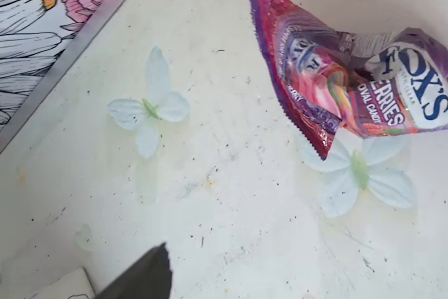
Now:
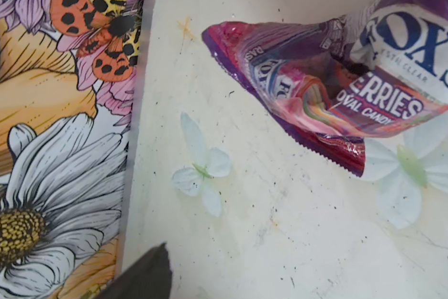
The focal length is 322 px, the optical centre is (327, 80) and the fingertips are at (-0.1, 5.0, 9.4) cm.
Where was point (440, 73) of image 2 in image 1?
[423, 103]
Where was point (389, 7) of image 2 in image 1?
[408, 43]
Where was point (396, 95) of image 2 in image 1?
[392, 104]
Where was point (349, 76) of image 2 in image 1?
[359, 77]
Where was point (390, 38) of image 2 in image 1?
[407, 64]
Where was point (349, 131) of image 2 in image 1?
[347, 117]
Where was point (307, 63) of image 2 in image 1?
[335, 54]
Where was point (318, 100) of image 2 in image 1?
[341, 83]
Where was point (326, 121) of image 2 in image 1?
[338, 101]
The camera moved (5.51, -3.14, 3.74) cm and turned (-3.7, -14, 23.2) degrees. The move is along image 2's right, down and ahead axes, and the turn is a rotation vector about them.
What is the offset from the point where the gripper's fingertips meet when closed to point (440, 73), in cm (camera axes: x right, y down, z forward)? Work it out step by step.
Same point in image 1: (423, 103)
Lens distortion: small
Without the rotation = (423, 103) rotated by (3.7, 14, -23.2) degrees = (513, 23)
Parallax in x = 513 - 440 = 73 px
Pixels from centre = 513 - 327 = 186 px
Depth = (focal length * move right - pixels from centre * move ahead) / parallax = (322 * 5.51 - 186 * 3.74) / 73 = (1774.22 - 695.64) / 73 = 1078.58 / 73 = 14.8 cm
Right of the camera = (x - centre x) * depth / focal length = (440 - 327) * 14.8 / 322 = 5.2 cm
Down from the camera = (y - centre y) * depth / focal length = (73 - 80) * 14.8 / 322 = -0.3 cm
Offset = (right, down, depth) - fingertips = (5.2, -0.3, 14.8) - (-0.1, 5.0, 9.4) = (5.3, -5.3, 5.4) cm
Is that point where the fingertips would close? no
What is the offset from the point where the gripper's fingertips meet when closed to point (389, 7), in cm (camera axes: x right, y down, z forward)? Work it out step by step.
Same point in image 1: (408, 43)
Lens distortion: small
Without the rotation = (408, 43) rotated by (3.7, 14, -23.2) degrees = (470, -31)
Parallax in x = 470 - 389 = 81 px
Pixels from centre = 470 - 327 = 143 px
Depth = (focal length * move right - pixels from centre * move ahead) / parallax = (322 * 5.51 - 143 * 3.74) / 81 = (1774.22 - 534.82) / 81 = 1239.4 / 81 = 15.3 cm
Right of the camera: about 2.9 cm
Down from the camera: about -3.3 cm
Offset = (right, down, depth) - fingertips = (2.9, -3.3, 15.3) - (-0.1, 5.0, 9.4) = (3.0, -8.3, 5.9) cm
Is that point where the fingertips would close? no
